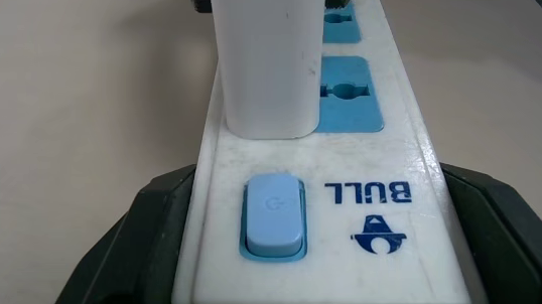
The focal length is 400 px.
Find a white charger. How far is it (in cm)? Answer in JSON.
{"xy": [264, 27], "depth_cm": 7.5}
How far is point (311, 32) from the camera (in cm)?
7.8
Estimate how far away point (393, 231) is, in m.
0.079
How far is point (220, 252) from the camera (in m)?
0.075
